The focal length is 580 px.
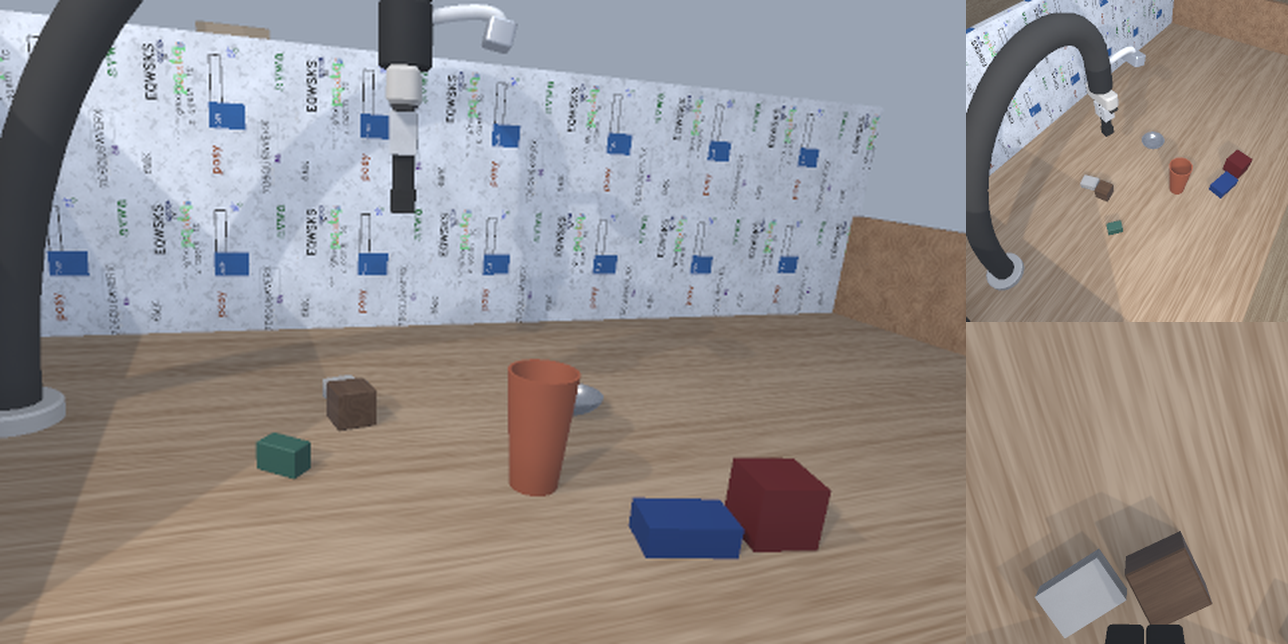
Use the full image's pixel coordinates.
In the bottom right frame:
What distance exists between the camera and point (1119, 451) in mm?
398

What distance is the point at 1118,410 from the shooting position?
15.46 inches

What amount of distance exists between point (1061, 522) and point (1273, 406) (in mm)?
166

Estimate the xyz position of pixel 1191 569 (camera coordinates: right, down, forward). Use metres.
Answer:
(0.041, 0.055, 0.367)

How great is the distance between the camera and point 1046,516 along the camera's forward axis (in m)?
0.41

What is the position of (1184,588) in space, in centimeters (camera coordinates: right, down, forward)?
(3.7, 6.7, 37.0)

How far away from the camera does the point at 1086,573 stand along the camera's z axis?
391mm

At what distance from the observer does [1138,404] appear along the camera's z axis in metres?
0.39

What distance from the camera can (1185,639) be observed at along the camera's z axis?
16.56 inches

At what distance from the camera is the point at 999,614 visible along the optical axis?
42.0 cm

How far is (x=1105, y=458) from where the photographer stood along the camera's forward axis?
39.9cm
